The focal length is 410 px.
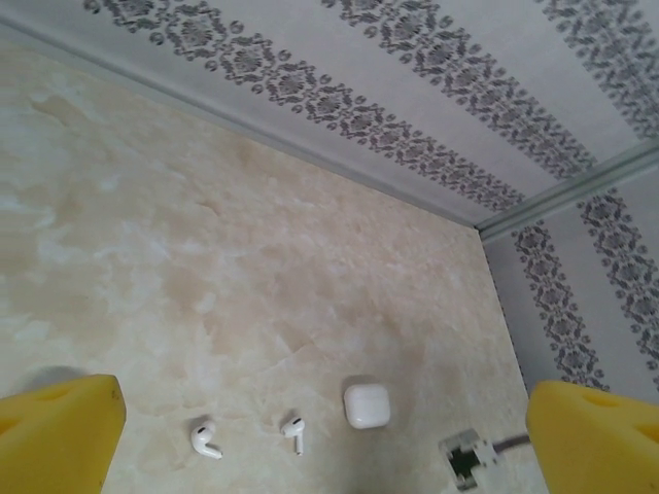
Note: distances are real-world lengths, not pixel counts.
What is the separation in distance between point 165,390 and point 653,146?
810mm

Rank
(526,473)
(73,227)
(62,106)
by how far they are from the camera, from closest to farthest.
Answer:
(73,227)
(62,106)
(526,473)

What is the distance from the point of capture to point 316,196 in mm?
543

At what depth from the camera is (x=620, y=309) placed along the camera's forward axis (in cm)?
68.0

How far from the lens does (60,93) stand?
0.36m

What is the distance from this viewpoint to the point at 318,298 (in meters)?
0.47

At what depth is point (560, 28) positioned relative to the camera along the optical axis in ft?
1.50

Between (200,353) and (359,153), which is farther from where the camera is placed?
(359,153)

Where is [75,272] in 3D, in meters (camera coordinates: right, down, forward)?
(-0.193, 0.017, 0.315)

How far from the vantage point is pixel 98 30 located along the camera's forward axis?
1.295ft

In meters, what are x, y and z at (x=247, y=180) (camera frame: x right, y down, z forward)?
(-0.087, -0.081, 0.473)

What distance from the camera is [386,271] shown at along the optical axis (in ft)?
1.89

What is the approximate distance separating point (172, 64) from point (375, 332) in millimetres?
391

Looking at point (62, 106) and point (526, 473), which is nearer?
point (62, 106)

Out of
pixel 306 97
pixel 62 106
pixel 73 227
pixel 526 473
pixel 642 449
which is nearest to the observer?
pixel 642 449

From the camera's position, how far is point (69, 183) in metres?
0.34

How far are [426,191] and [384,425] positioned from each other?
43.2 cm

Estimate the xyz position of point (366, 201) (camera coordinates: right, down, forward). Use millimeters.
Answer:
(66, -74, 613)

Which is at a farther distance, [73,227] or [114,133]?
[114,133]

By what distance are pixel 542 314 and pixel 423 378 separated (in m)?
0.38

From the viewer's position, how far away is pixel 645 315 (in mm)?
654

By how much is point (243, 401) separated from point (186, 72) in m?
0.36

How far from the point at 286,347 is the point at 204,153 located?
8.99 inches
